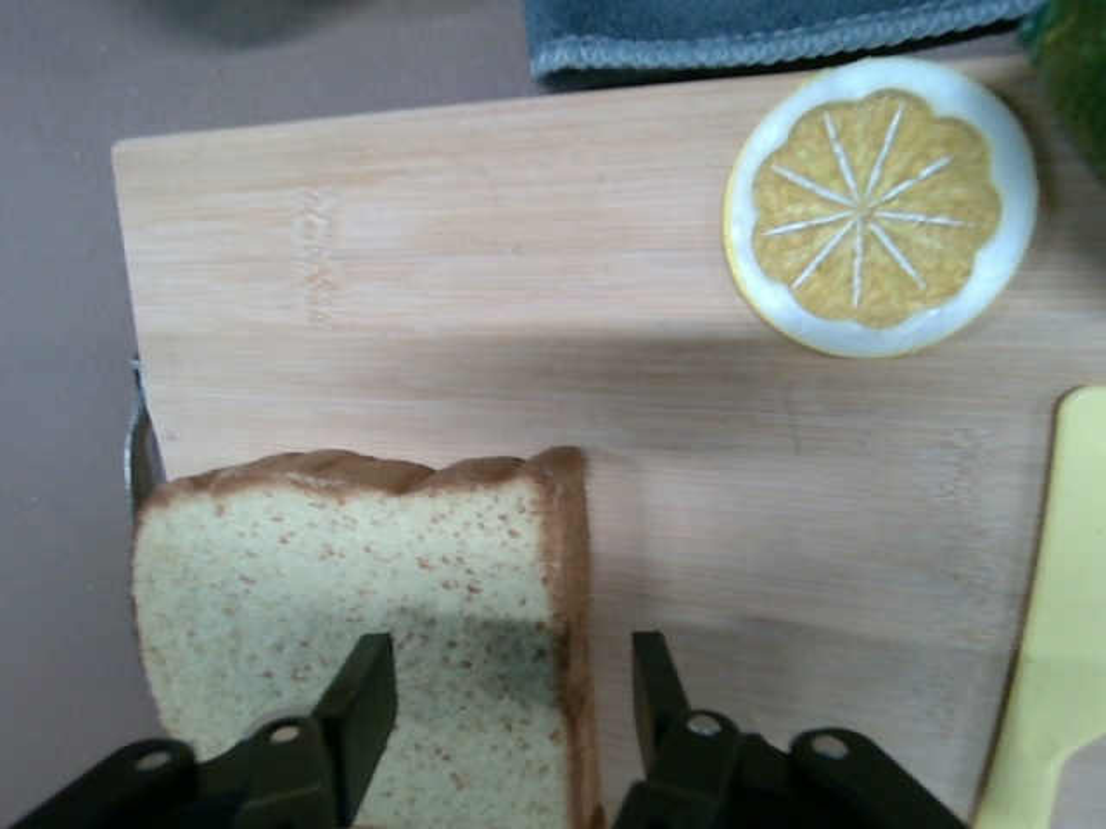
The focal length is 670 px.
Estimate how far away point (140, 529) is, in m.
0.196
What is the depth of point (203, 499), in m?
0.187
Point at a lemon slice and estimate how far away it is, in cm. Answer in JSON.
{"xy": [882, 194], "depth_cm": 13.3}
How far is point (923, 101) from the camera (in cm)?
12.8
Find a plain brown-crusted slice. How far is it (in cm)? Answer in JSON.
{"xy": [282, 556], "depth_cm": 18.2}
